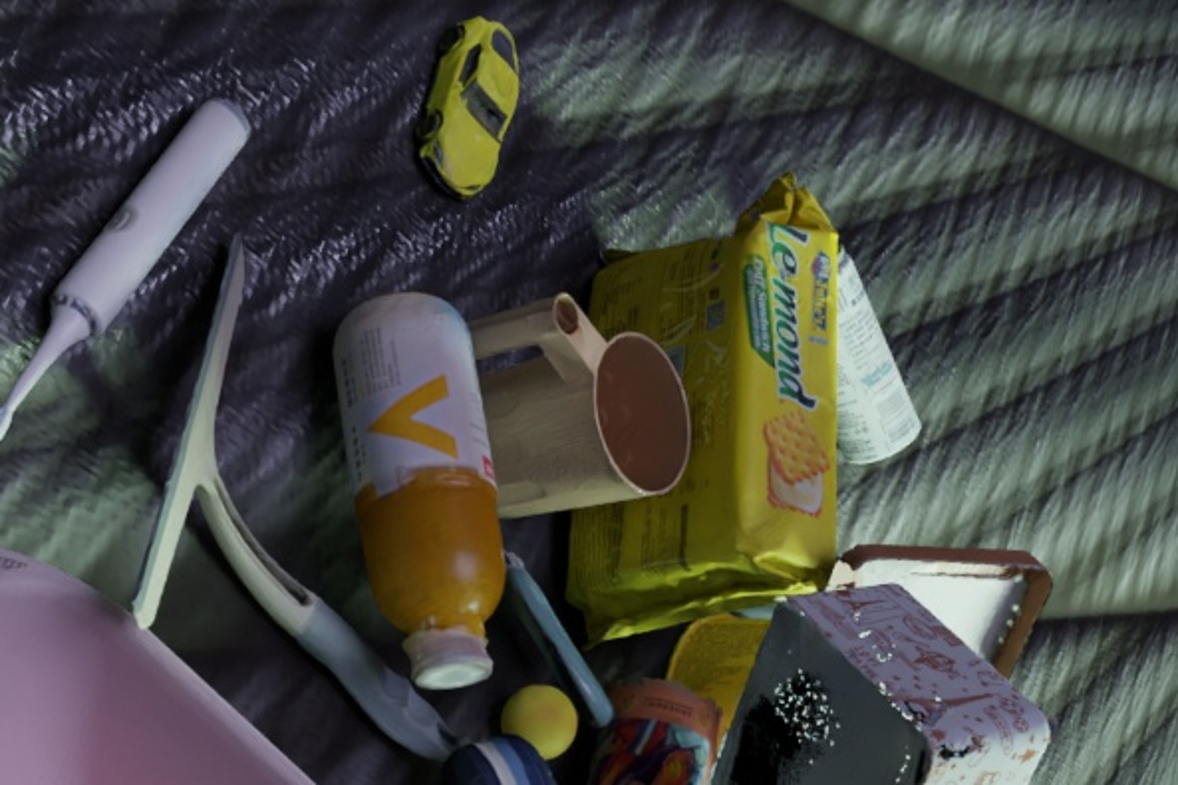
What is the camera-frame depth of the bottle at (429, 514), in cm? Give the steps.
Opposite edges: (396, 292), (459, 689)
True span across the line of sight: about 19.0 cm
Span in the image = sqrt((459 - 396)^2 + (689 - 292)^2) = 402 px
Focal length: about 1820 px
Depth = focal length * true span / span in the image = 1820 * 19.0 / 402 = 86.0 cm
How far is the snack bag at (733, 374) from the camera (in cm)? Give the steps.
Opposite edges: (772, 183), (766, 610)
True span across the line of sight: about 23.5 cm
Span in the image = sqrt((772 - 766)^2 + (610 - 183)^2) = 427 px
Depth = focal length * true span / span in the image = 1820 * 23.5 / 427 = 100.2 cm
